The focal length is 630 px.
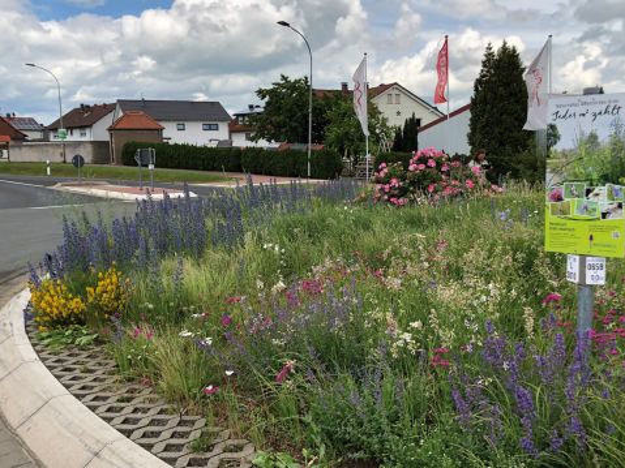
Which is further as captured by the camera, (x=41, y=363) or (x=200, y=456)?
(x=41, y=363)

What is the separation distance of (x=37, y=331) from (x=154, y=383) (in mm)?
2064

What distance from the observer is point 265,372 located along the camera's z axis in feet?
12.0

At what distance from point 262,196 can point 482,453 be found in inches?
280

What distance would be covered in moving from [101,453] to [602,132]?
3.10m

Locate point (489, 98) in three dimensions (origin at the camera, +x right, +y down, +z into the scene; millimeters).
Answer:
(7376, -5641, 25786)

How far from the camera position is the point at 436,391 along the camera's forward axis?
10.3ft

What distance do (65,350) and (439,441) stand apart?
348 centimetres

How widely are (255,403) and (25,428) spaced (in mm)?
1530

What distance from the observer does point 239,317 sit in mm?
4534

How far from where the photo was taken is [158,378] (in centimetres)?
416

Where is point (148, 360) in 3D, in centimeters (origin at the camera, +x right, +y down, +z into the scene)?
(-113, 87, 436)

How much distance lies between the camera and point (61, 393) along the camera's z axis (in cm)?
408

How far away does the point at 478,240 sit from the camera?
209 inches

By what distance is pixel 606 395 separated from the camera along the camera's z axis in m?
2.49

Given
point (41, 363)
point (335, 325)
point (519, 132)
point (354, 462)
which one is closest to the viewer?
point (354, 462)

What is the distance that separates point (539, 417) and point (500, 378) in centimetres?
40

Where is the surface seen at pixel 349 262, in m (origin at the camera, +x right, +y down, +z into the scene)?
(0.34, 0.27, 5.79)

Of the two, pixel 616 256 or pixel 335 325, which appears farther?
pixel 335 325

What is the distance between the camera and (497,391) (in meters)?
2.90

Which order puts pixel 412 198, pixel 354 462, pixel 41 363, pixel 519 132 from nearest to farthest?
pixel 354 462
pixel 41 363
pixel 412 198
pixel 519 132

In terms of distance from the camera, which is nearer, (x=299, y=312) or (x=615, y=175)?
(x=615, y=175)

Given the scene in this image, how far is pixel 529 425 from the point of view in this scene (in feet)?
7.96
